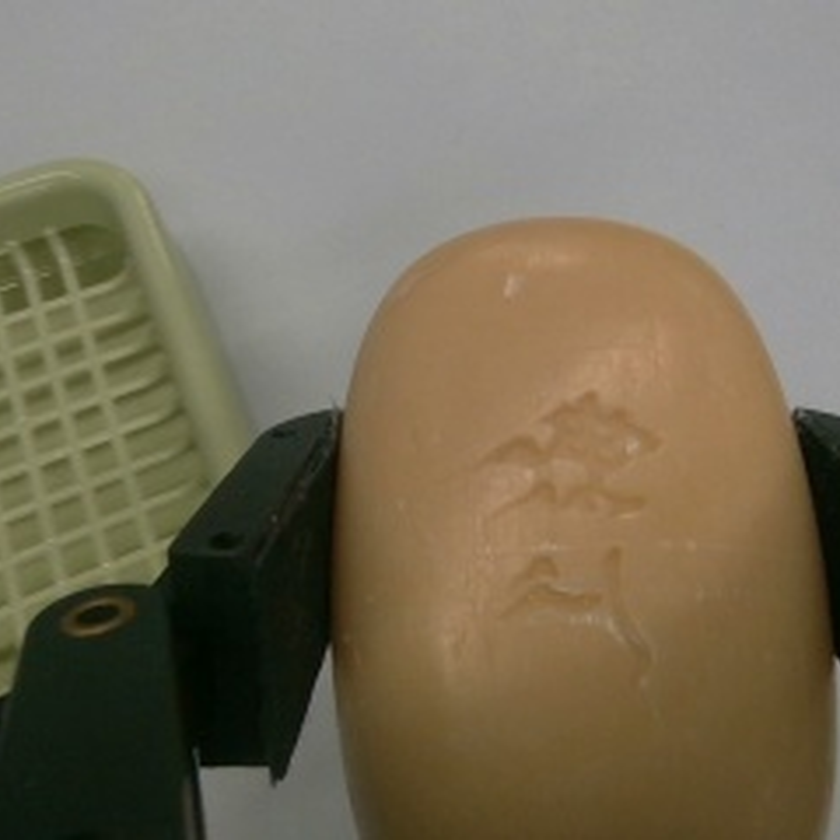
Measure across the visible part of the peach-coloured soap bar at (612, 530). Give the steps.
Real span ≈ 5.1 cm
Opposite edges: (337, 530), (813, 530)
Span in the image = 813 − 337 = 476 px
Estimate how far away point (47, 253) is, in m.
0.180
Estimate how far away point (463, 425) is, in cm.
7.9
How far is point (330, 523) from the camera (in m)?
0.086
